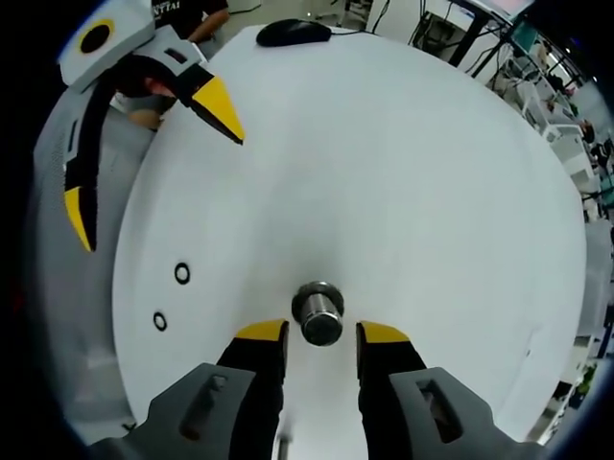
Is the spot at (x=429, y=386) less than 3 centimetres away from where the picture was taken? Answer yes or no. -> no
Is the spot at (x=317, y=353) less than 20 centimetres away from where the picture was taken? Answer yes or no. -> yes
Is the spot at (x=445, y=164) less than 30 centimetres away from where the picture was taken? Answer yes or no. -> yes
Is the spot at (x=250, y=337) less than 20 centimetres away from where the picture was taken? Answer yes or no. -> yes
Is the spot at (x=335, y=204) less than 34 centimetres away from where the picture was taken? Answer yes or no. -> yes
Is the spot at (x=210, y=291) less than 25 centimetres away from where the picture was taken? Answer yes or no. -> yes
